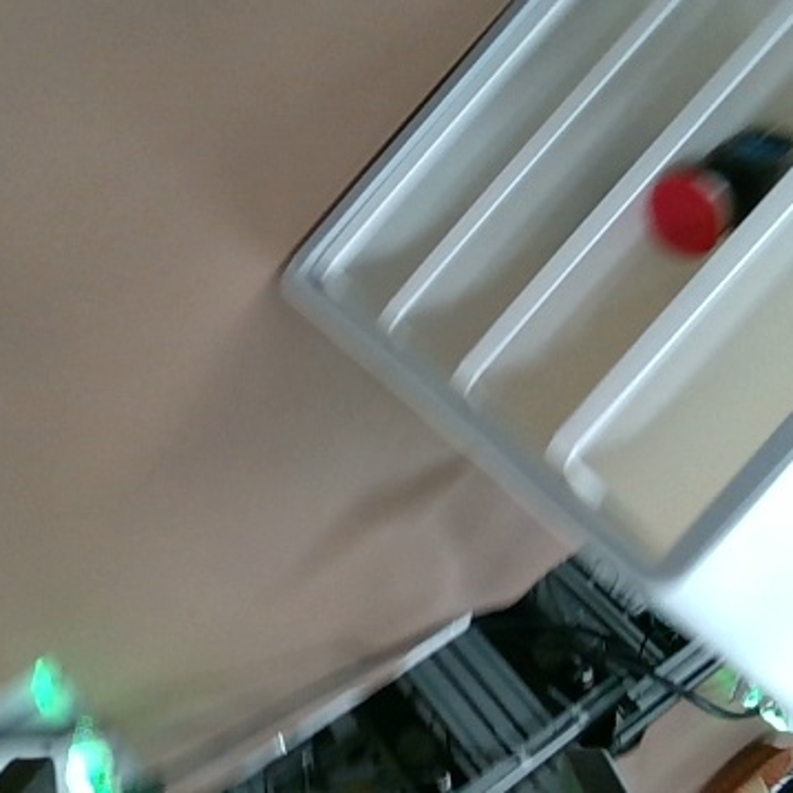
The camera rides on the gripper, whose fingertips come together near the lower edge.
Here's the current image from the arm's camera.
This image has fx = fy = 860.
Sideways, where's the red-capped button compared to the fingertips?
Options: 15.4 centimetres left | 15.4 centimetres right
15.4 centimetres right
Determine the axial distance between the fingertips and the red-capped button.
Options: 22.7 centimetres | 11.5 centimetres
22.7 centimetres
